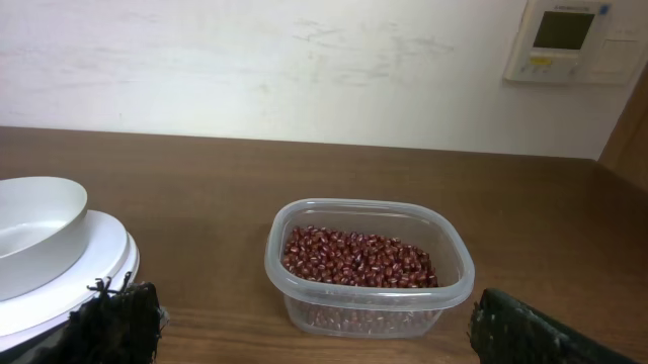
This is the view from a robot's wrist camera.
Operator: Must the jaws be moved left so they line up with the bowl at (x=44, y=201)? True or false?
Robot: True
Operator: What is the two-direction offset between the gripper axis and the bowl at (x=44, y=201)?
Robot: Left 10.1 inches, down 2.8 inches
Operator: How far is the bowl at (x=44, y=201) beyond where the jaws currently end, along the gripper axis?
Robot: 7.5 inches
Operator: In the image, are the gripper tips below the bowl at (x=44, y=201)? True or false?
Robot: True
